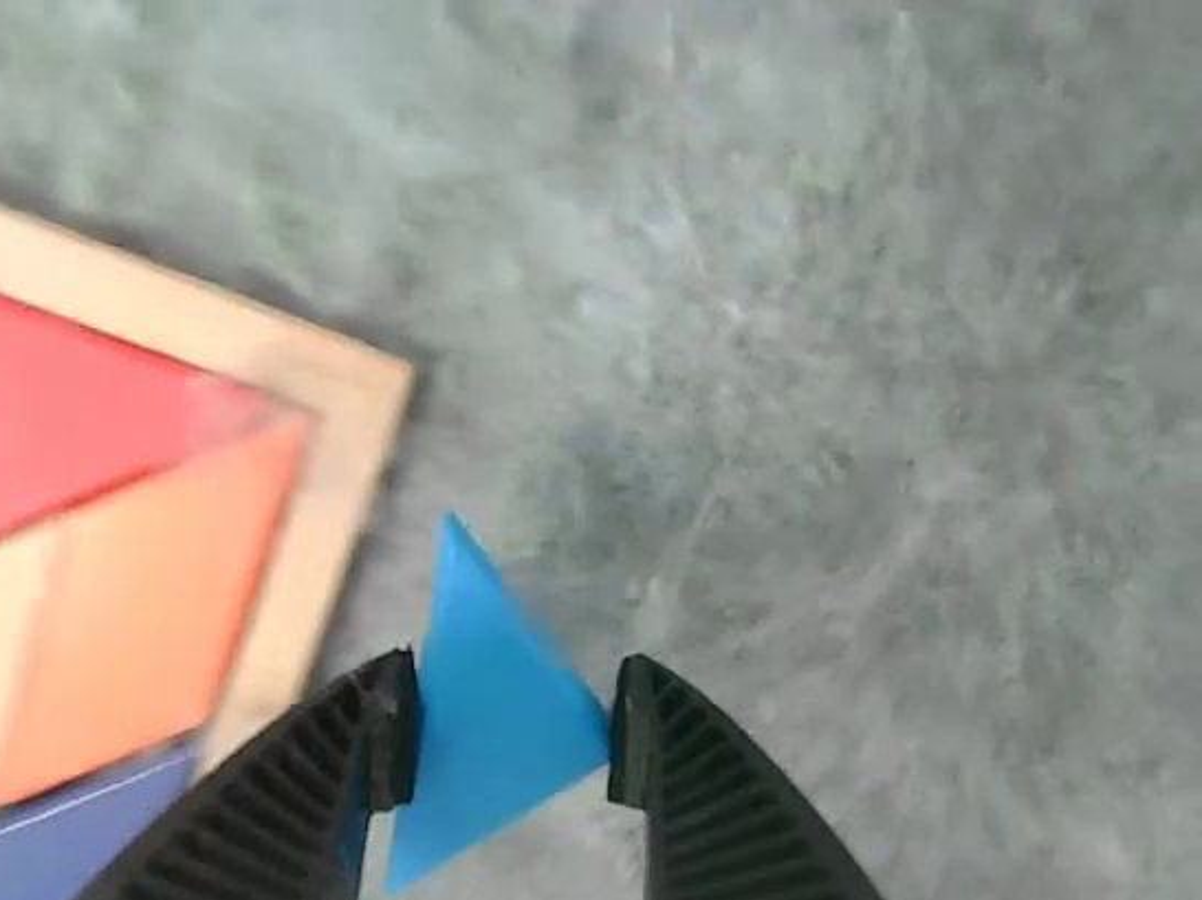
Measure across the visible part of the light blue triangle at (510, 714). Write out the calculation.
True span ≈ 2.3 cm
Edges: (419, 701), (606, 729)
Span in the image = √((606 - 419)² + (729 - 701)²) = 189 px
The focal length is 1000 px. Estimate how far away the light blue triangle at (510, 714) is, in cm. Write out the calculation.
Distance from the camera = focal length · true span / span in the image = 1000 · 2.3 / 189 = 12.2 cm
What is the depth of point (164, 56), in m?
0.125
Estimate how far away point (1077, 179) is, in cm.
13.5
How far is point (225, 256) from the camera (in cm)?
13.2
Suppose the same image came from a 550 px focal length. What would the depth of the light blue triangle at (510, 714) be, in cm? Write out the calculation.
Distance from the camera = focal length · true span / span in the image = 550 · 2.3 / 189 = 6.7 cm
